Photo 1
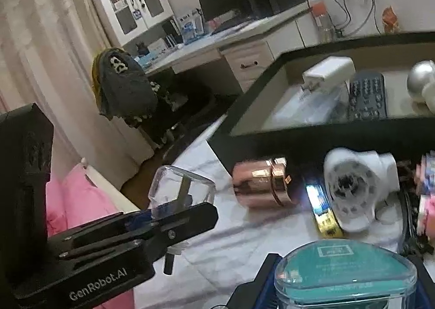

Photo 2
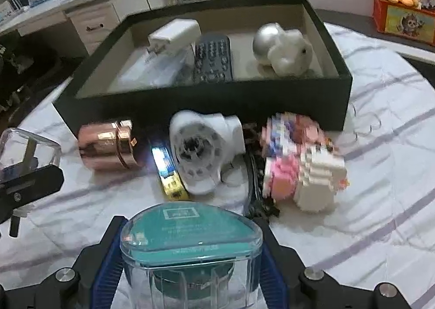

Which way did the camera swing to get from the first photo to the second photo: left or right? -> right
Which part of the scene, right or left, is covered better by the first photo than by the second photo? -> left
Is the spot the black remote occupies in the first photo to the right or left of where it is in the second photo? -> right
